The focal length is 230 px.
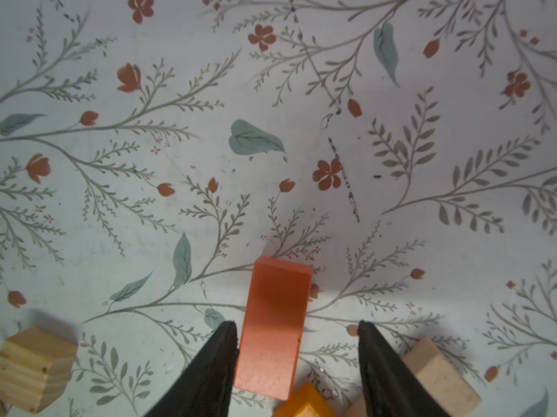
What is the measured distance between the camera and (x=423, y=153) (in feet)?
0.388

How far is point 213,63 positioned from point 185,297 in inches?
4.98

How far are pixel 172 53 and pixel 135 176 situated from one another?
0.230ft

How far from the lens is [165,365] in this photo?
0.141m

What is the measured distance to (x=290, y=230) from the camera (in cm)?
12.9

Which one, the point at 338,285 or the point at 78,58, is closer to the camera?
the point at 338,285

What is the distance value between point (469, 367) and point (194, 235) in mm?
163

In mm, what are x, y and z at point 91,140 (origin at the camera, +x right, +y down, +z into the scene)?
(-109, -37, 146)

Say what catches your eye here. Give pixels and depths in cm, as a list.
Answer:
- red-orange block (274,317): 10.5 cm
- mat (436,108): 11.7 cm

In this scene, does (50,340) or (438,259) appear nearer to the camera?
(438,259)

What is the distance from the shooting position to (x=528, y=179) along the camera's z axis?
111 mm

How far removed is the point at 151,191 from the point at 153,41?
8.2 cm

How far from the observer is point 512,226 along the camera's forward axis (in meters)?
0.112

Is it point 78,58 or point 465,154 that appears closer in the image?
point 465,154

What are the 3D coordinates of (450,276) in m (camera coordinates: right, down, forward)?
(0.092, 0.034, 0.117)

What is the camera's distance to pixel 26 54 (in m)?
0.151

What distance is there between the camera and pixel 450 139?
0.116 metres

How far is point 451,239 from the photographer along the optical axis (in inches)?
4.61
